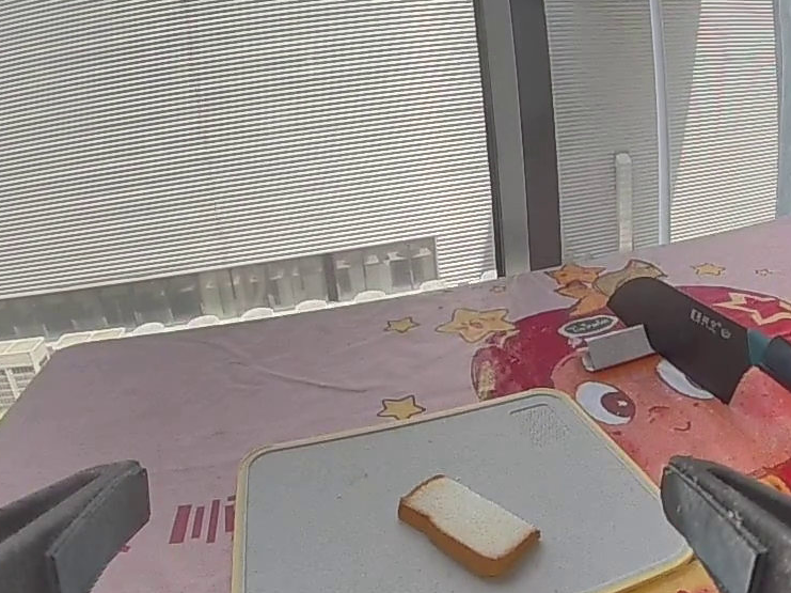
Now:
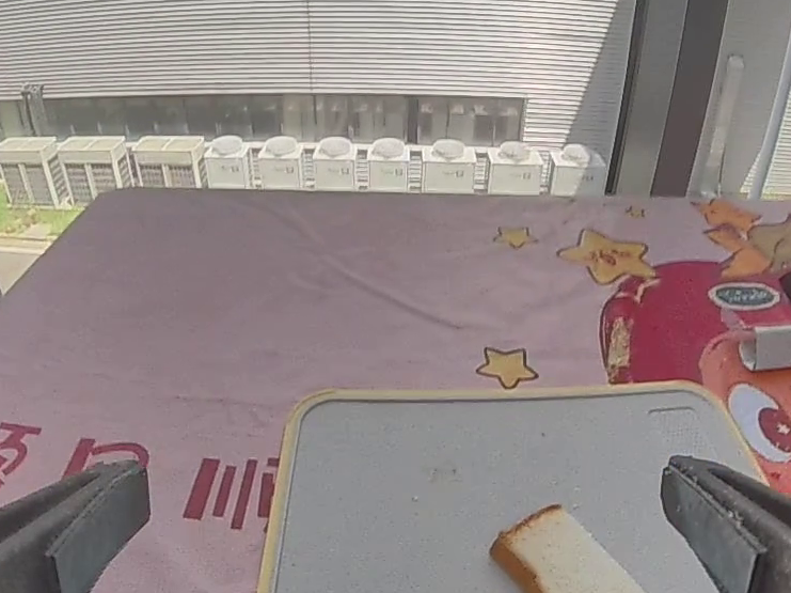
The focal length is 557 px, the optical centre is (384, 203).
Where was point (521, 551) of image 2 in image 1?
[417, 506]
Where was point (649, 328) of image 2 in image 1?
[511, 362]
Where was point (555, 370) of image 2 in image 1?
[438, 402]
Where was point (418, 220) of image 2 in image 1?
[323, 327]
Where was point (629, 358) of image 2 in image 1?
[495, 384]
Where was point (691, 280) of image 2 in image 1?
[544, 324]
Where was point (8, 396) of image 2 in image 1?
[12, 495]
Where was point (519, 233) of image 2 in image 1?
[404, 321]
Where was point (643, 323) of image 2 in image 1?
[505, 360]
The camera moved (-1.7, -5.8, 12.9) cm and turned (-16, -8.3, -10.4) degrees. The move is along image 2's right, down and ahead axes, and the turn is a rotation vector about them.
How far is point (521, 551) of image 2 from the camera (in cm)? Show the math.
In image 1: (417, 506)
Lens distortion: too large to triangulate
Estimated depth ≈ 21.5 cm
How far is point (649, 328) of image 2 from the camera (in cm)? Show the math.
In image 1: (511, 362)
Lens distortion: too large to triangulate
Estimated depth ≈ 37.2 cm
